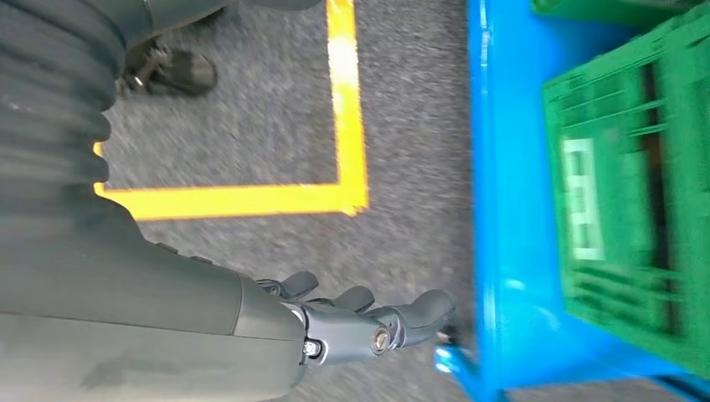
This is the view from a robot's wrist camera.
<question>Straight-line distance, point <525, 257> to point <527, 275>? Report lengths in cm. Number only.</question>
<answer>2.2</answer>
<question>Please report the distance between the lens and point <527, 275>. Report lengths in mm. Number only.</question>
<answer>442</answer>
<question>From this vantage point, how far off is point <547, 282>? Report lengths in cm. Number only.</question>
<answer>44.3</answer>
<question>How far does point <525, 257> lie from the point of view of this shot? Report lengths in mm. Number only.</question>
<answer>443</answer>
